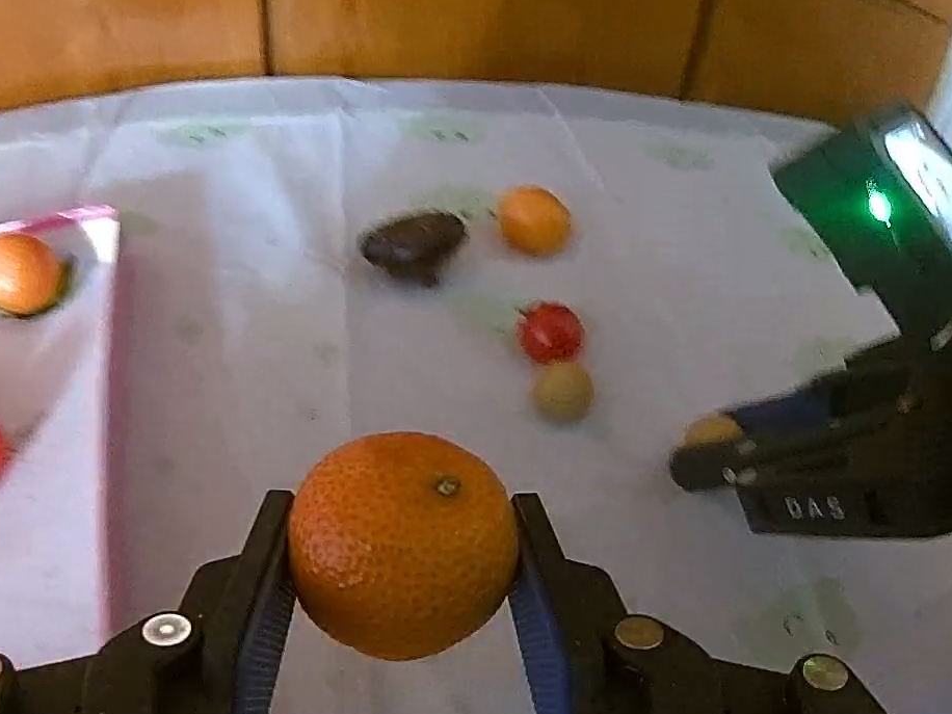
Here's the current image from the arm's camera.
Q: First claim: the small orange seen at 401,523 is closer to the camera than the red tomato seen at 551,335. Second claim: the red tomato seen at 551,335 is closer to the camera than the small orange seen at 401,523. Which should be rejected, the second claim or the first claim?
A: the second claim
Q: Would sliding the small orange seen at 401,523 rightward in the image start closing the horizontal gap to the red tomato seen at 551,335?
A: yes
Q: Making a collage where they overlap and the real depth order is kept, which of the red tomato seen at 551,335 or the small orange seen at 401,523 goes in front?
A: the small orange
Q: If the red tomato seen at 551,335 were in the middle of the frame, which direction, left or right, would the camera turn to put the small orange seen at 401,523 there instead?
A: left
